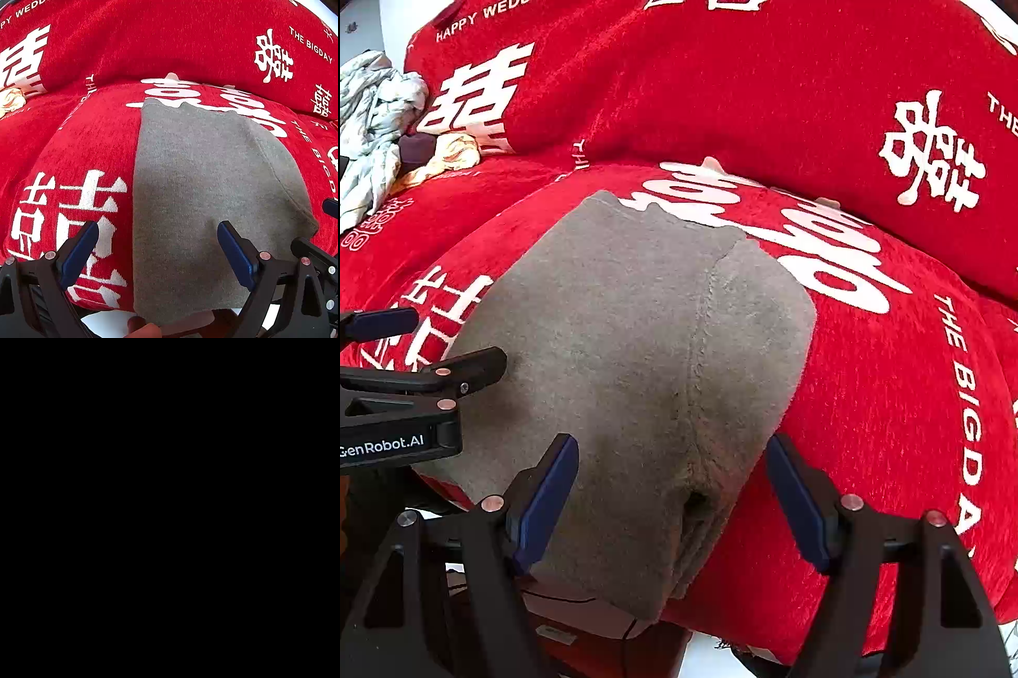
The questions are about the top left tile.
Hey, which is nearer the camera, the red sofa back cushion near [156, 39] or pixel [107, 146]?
That would be pixel [107, 146].
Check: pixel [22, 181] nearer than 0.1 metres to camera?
no
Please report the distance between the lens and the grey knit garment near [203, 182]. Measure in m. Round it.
That's 0.15 metres.
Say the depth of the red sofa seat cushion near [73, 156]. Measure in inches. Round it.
The camera is 9 inches from the red sofa seat cushion near [73, 156].
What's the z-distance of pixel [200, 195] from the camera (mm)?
It's 143 millimetres away.
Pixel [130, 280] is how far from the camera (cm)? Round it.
14 centimetres or so.
